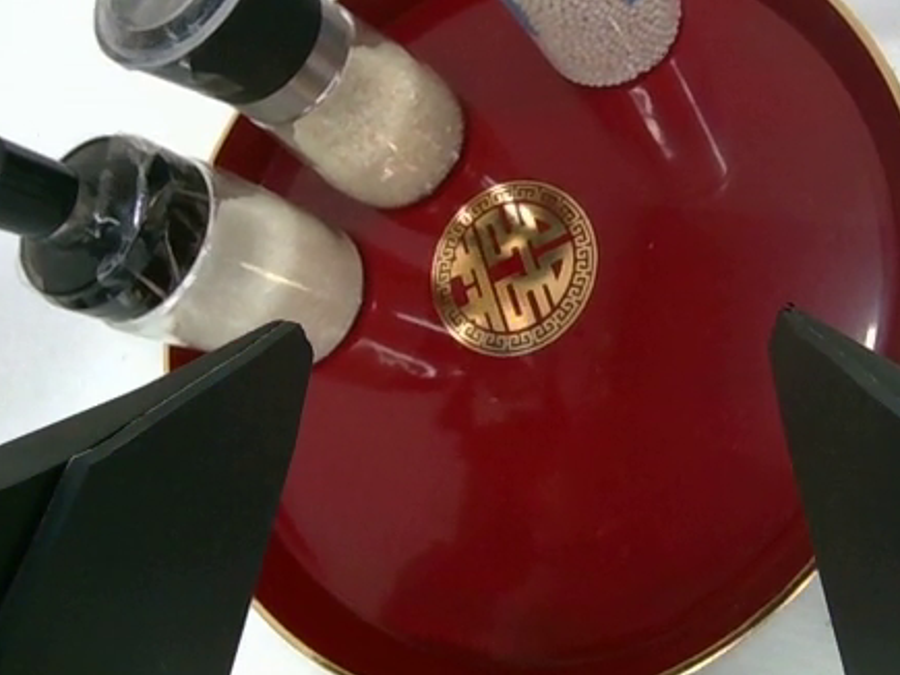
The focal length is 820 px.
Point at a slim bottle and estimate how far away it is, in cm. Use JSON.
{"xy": [143, 239], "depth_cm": 24.4}
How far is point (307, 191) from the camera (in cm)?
36.7
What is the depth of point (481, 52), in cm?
35.5
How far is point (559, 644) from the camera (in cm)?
26.6
